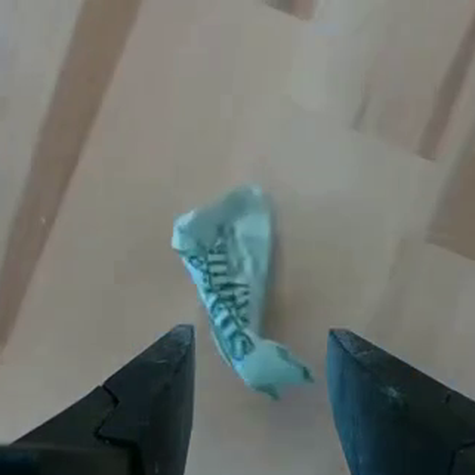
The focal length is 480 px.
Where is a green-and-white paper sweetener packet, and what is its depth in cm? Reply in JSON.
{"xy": [222, 238], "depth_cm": 12.5}
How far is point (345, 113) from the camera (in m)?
0.131
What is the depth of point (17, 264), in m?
0.125
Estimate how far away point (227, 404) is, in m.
0.129
